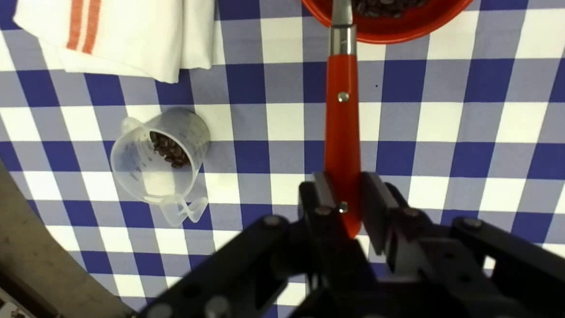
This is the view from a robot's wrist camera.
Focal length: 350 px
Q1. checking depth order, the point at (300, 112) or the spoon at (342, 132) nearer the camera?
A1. the spoon at (342, 132)

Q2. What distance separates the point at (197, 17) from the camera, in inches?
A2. roughly 13.1 in

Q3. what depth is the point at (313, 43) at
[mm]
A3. roughly 349 mm

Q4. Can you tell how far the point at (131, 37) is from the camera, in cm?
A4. roughly 33.5 cm

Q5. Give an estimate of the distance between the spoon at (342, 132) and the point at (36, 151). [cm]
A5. roughly 43.3 cm

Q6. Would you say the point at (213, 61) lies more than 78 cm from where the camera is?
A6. no

